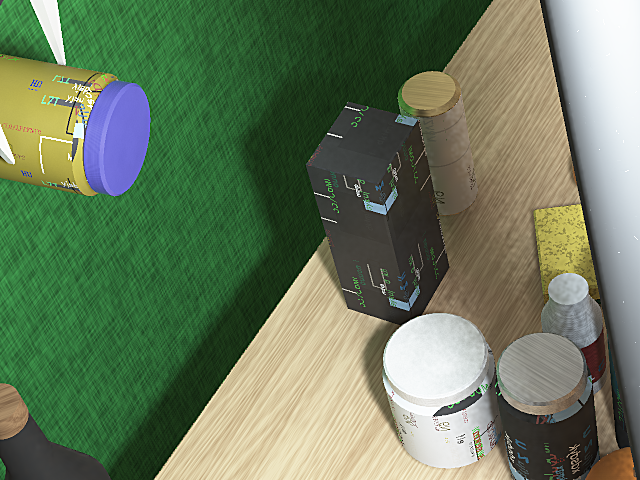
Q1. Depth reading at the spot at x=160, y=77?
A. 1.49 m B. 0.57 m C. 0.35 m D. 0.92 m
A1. A. 1.49 m

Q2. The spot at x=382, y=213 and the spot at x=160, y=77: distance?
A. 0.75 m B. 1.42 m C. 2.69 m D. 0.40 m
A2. D. 0.40 m

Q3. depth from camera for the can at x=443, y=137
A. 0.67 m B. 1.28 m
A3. B. 1.28 m

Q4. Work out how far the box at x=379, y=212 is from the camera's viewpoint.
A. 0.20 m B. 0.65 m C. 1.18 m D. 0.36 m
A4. C. 1.18 m

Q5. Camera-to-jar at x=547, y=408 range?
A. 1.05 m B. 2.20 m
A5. A. 1.05 m

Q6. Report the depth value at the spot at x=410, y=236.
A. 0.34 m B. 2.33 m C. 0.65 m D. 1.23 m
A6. D. 1.23 m

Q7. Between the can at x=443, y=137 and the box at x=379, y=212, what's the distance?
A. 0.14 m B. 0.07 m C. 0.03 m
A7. A. 0.14 m

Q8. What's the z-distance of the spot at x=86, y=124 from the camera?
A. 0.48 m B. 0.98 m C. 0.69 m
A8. B. 0.98 m

